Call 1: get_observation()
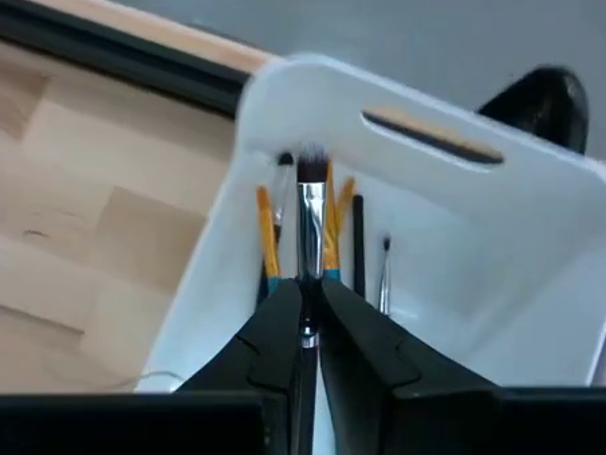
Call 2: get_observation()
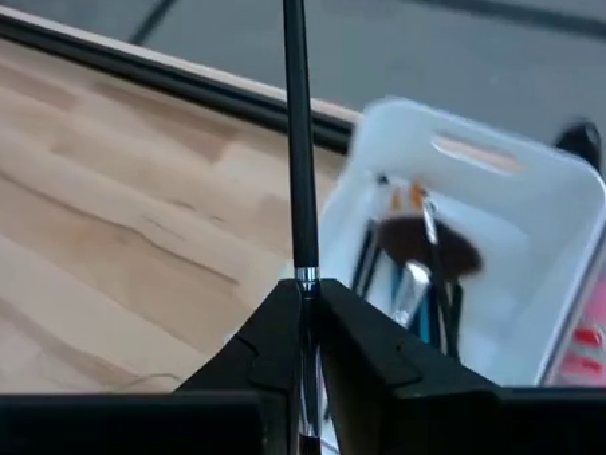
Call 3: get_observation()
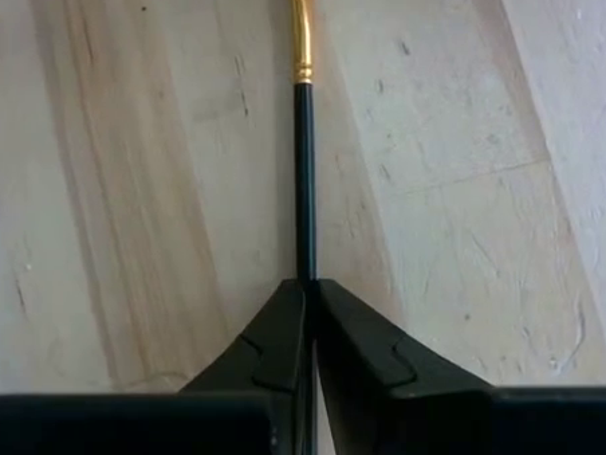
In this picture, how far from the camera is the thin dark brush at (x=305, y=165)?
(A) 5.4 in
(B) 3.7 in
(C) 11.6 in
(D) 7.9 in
(B) 3.7 in
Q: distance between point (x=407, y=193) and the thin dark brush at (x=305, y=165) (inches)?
0.9 in.
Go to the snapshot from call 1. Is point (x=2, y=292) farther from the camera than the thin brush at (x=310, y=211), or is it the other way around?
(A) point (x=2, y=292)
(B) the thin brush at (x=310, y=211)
(A) point (x=2, y=292)
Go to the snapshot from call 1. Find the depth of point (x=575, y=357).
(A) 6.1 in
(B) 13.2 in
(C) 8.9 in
(A) 6.1 in
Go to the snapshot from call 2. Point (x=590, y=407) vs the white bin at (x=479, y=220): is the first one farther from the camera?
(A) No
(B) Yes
(A) No
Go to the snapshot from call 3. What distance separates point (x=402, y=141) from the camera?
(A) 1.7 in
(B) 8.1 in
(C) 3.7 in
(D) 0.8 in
(C) 3.7 in
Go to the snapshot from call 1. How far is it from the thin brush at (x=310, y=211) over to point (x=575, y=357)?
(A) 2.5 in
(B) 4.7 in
(B) 4.7 in
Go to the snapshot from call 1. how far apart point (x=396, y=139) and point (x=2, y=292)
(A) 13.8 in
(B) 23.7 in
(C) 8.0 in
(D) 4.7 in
(C) 8.0 in
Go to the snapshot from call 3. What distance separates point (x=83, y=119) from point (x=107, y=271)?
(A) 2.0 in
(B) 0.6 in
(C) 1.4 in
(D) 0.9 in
(C) 1.4 in
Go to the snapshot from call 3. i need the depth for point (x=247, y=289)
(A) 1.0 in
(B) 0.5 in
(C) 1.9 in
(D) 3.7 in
(D) 3.7 in
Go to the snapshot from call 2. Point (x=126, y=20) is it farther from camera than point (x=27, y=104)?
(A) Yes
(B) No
(A) Yes
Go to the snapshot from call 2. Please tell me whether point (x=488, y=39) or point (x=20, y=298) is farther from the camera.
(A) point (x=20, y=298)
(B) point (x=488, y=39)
(B) point (x=488, y=39)
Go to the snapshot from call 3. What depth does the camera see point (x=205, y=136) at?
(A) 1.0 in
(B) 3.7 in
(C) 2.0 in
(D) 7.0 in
(B) 3.7 in
